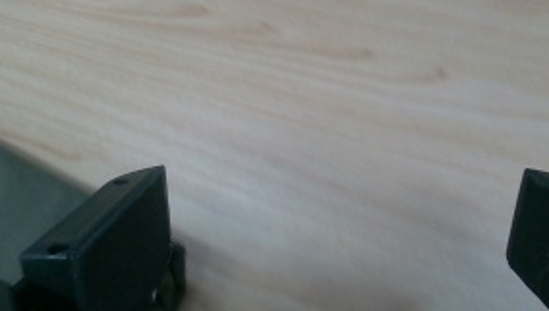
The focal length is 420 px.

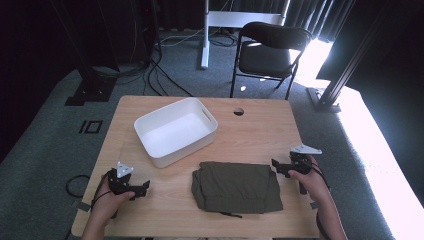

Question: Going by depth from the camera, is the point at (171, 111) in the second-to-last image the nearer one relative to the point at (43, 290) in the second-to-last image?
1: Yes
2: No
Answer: 2

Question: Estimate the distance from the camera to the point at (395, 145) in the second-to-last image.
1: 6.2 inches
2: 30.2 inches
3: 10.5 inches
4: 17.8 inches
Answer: 1

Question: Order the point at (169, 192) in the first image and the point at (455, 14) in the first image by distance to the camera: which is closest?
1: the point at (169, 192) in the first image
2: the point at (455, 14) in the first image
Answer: 1

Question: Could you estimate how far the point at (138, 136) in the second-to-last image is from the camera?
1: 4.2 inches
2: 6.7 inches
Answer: 2

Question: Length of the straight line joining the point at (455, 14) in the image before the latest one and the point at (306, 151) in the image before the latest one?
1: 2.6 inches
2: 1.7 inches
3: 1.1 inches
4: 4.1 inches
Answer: 4

